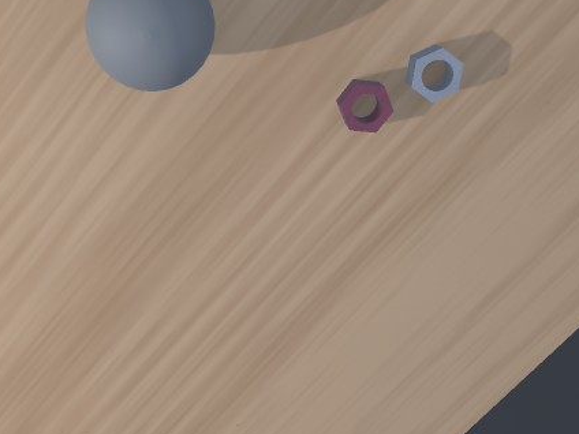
**camera to the spot at pixel [318, 60] distance pls**
approximately 27.1 cm

**How much is the distance from the nut near [374, 116] to the ball near [150, 25]?**
approximately 8.9 cm

**Quick check: how far is the spot at pixel [541, 213] from the spot at pixel [25, 381]?**
approximately 20.6 cm

